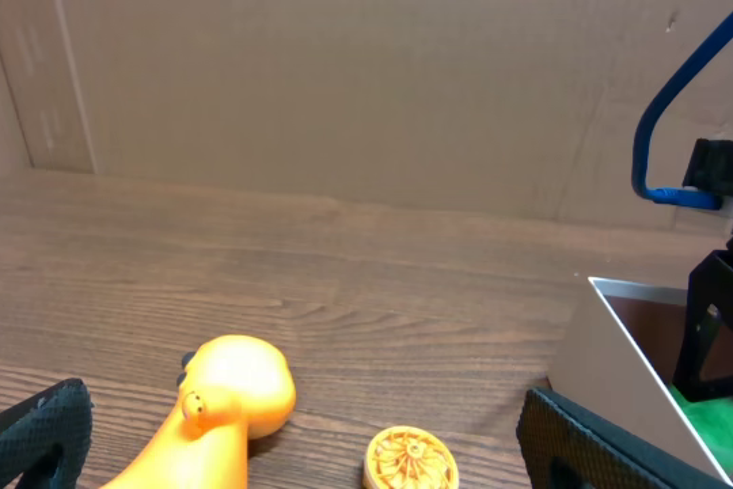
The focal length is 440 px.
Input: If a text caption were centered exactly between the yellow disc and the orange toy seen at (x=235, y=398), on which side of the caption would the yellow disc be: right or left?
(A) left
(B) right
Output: B
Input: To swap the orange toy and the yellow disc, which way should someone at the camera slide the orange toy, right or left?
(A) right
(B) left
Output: A
